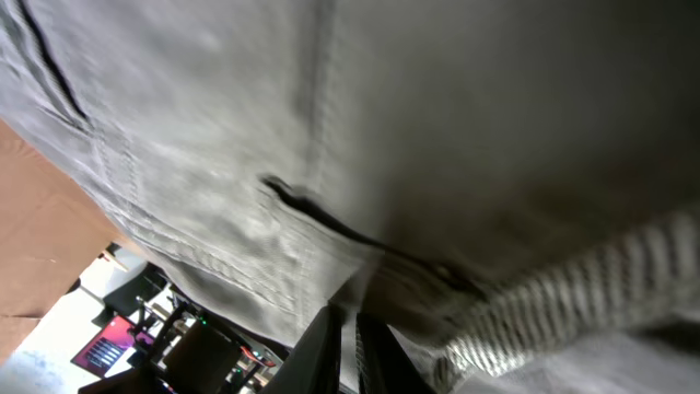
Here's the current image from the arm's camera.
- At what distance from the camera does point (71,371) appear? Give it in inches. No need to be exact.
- about 93 inches
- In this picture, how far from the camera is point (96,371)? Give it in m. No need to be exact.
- about 2.38 meters
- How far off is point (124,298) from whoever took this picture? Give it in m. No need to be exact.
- about 2.66 meters
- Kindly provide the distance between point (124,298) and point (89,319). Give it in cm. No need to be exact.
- about 25 centimeters
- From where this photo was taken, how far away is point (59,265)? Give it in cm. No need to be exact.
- about 72 centimeters
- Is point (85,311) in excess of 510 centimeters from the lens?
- no
